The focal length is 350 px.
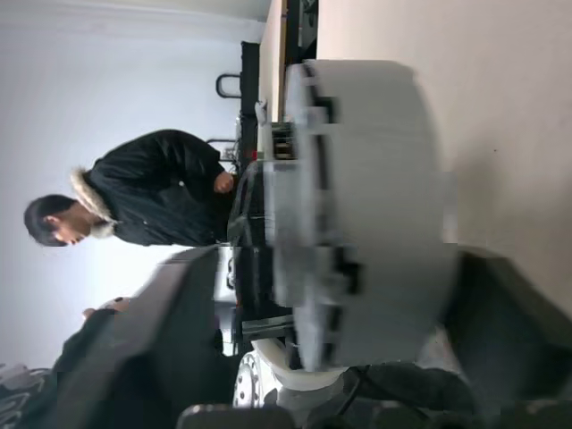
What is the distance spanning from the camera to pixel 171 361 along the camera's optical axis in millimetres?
73

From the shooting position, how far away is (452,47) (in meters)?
0.207

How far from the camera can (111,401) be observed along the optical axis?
0.180 feet

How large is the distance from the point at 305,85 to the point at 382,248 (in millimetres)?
45

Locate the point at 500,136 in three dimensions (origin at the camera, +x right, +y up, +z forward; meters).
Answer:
(0.104, 0.038, 0.169)

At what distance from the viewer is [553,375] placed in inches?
2.39

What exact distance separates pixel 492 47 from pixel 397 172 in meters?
0.143

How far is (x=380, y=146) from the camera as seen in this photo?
0.082m

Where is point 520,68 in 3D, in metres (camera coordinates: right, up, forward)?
(0.107, 0.066, 0.158)

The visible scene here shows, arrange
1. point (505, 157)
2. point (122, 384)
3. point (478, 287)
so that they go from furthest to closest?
point (505, 157)
point (478, 287)
point (122, 384)

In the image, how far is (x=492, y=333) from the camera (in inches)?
2.89

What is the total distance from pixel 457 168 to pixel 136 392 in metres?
0.197

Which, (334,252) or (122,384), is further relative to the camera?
(334,252)

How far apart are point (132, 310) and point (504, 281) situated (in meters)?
0.077

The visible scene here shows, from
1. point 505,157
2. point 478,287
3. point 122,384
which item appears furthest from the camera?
point 505,157

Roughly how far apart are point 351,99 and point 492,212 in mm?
127

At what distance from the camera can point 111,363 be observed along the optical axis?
0.059 metres

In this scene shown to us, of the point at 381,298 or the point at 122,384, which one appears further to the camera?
the point at 381,298

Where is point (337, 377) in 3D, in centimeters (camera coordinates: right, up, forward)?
(3.5, -10.4, 22.6)

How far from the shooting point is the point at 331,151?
8.1 cm

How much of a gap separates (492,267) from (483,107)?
0.137m

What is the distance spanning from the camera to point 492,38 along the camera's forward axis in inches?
6.90
